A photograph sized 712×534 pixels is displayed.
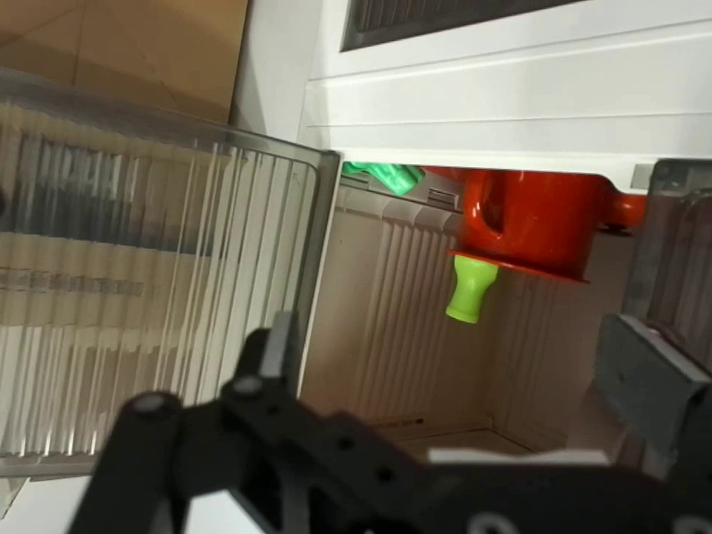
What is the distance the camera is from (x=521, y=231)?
0.320m

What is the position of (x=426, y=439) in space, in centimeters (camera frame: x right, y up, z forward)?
(6.7, -16.3, 51.5)

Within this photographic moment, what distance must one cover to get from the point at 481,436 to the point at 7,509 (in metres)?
1.123

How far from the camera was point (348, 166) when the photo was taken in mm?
358

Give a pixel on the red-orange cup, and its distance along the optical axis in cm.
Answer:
(532, 222), 32.1 cm

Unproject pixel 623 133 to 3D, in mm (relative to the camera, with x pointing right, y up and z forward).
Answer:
(91, 46, 187)

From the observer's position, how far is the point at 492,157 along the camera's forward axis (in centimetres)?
23.2

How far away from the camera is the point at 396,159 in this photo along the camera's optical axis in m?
0.283

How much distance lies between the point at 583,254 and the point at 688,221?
0.161 meters

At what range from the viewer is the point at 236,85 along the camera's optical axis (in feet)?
4.021

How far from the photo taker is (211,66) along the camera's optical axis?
1.154 meters

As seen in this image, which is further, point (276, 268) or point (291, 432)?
point (276, 268)

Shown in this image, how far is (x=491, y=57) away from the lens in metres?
0.226

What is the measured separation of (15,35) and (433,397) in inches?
39.01

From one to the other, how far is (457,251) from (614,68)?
0.170m

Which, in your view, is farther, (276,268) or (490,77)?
(276,268)

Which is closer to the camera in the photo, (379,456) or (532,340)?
(379,456)

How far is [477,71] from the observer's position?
0.761 feet
